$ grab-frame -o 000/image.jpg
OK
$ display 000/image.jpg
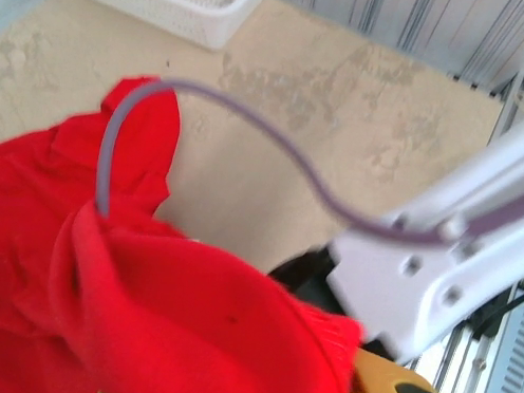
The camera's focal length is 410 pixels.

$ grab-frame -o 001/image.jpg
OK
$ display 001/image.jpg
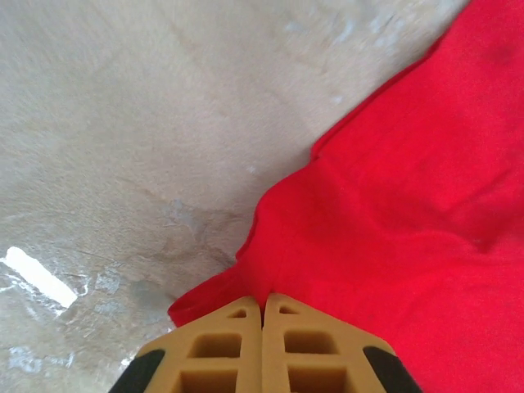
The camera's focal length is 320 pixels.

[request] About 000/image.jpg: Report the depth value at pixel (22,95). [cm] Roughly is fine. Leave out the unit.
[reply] 56
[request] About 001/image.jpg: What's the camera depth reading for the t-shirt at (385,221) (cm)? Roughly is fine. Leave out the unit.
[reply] 13
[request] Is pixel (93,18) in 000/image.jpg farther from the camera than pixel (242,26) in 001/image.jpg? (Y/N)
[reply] Y.
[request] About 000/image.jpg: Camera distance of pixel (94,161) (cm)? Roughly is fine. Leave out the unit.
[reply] 49
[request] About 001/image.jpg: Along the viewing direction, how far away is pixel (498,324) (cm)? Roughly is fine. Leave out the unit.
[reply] 15
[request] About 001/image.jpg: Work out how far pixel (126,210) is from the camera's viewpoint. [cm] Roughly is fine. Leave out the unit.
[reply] 10
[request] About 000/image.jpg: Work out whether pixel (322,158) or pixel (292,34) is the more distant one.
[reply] pixel (292,34)
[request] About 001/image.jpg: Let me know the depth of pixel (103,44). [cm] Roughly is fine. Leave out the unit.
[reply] 10
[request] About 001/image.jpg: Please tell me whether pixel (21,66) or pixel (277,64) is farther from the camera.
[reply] pixel (277,64)
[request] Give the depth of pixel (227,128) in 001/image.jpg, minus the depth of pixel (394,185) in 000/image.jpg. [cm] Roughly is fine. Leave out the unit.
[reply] -42
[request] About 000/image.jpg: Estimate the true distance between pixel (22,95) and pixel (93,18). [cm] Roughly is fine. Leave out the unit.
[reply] 17
